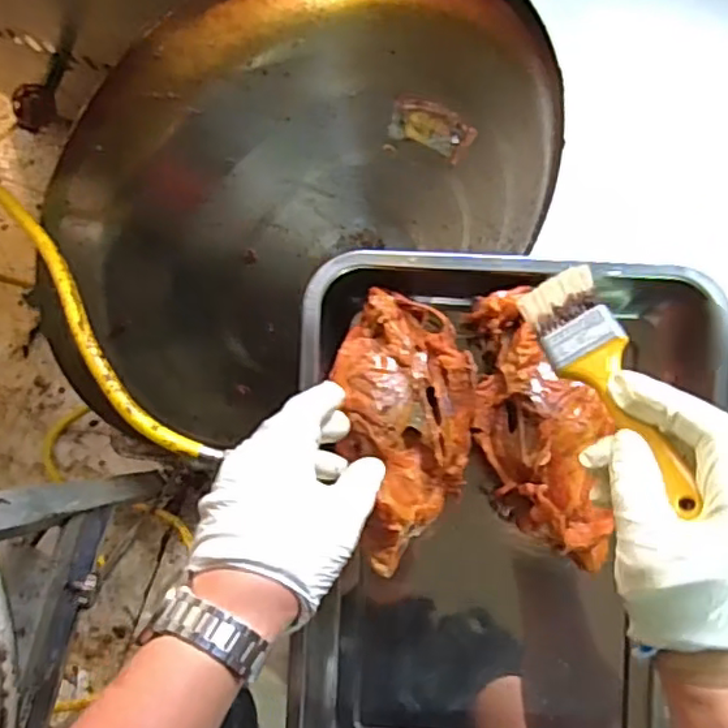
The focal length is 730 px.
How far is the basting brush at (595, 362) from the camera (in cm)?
40.7
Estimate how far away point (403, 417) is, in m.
0.485
